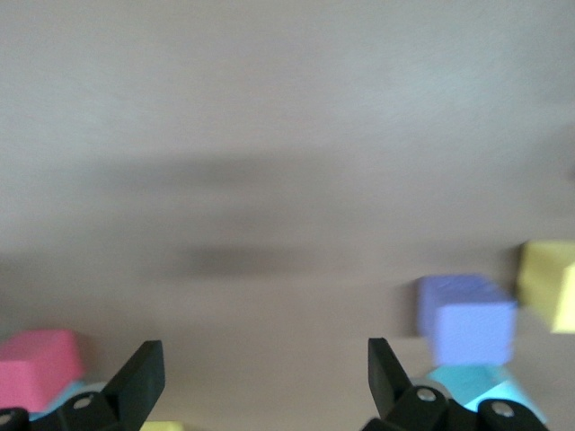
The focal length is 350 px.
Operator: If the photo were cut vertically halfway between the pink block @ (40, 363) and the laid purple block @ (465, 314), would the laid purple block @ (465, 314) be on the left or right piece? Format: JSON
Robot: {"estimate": "right"}
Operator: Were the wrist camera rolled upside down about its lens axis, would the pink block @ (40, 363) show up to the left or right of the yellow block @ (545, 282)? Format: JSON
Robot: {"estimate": "right"}
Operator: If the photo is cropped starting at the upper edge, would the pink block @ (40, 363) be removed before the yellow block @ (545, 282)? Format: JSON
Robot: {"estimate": "no"}
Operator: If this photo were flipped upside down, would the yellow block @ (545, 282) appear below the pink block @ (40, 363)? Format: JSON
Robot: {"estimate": "yes"}
